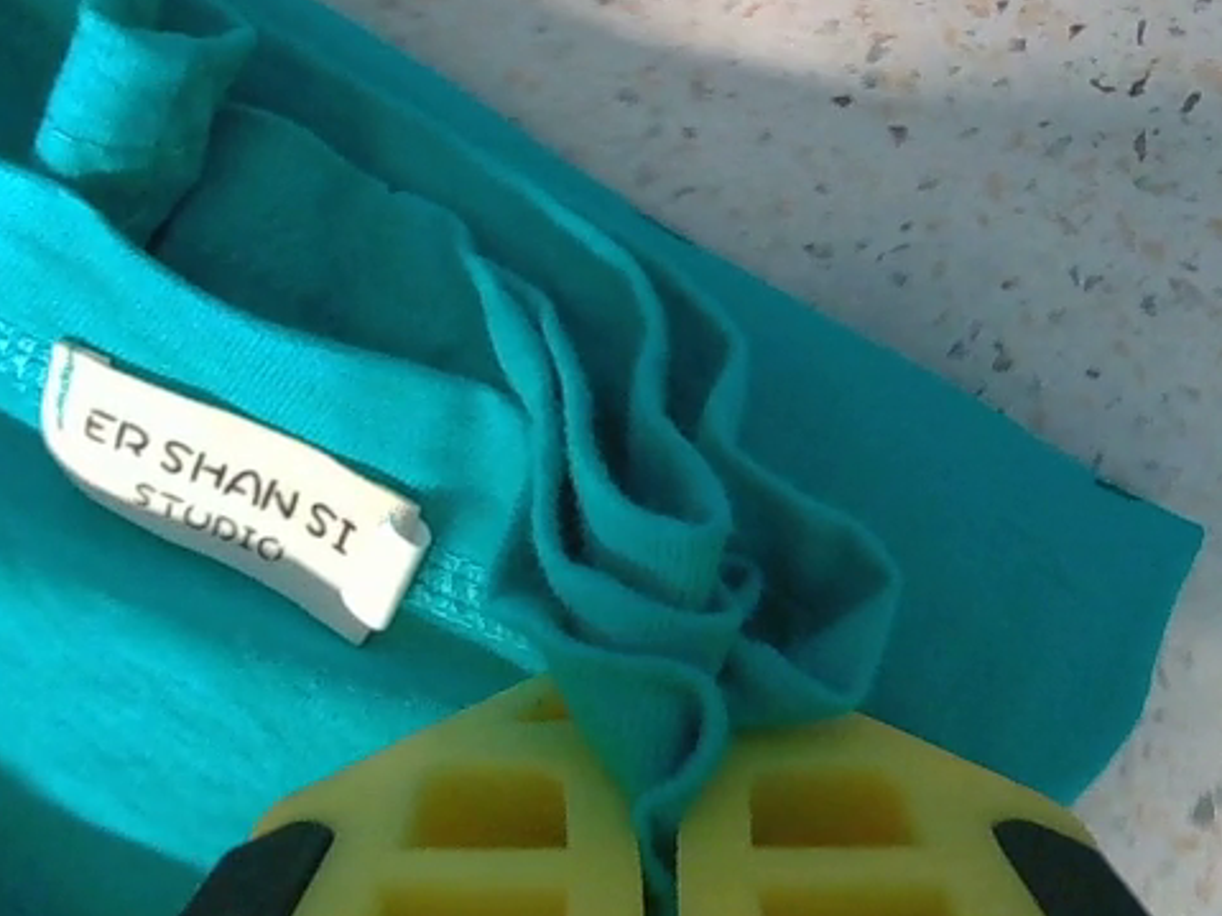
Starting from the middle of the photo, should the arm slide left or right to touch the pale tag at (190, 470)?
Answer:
left
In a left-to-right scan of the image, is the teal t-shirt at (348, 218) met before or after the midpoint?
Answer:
before
